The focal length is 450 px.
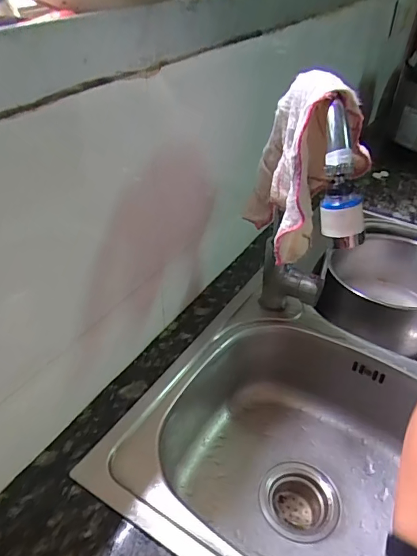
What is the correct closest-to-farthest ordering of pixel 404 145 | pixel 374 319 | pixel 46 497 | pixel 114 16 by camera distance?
1. pixel 114 16
2. pixel 46 497
3. pixel 374 319
4. pixel 404 145

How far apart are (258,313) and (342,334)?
12.9cm

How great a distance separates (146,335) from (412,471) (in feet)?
1.41

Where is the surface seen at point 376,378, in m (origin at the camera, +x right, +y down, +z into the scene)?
(0.242, 0.144, 0.640)

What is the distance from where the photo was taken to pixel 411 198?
1034mm

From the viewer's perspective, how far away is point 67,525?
45.1cm

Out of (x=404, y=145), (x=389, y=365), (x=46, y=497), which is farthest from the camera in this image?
(x=404, y=145)

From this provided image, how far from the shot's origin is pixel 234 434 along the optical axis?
0.69 metres

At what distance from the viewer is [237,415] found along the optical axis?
71.5 cm

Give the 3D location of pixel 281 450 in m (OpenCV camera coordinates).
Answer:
(0.111, 0.262, 0.676)

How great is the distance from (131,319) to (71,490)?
0.26 metres

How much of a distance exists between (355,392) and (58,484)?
430mm

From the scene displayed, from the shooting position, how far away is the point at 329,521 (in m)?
0.60

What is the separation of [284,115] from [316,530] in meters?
0.53

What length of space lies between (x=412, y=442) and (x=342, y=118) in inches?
11.94

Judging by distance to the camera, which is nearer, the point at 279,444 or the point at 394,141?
the point at 279,444

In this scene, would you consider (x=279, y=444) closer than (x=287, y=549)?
No

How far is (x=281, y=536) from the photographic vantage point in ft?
1.90

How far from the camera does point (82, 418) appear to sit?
546 millimetres

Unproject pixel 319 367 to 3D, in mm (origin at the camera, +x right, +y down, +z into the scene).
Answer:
(168, 136, 678)

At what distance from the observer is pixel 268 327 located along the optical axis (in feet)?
2.21

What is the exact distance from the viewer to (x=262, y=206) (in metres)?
0.60

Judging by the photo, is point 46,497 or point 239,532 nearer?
point 46,497
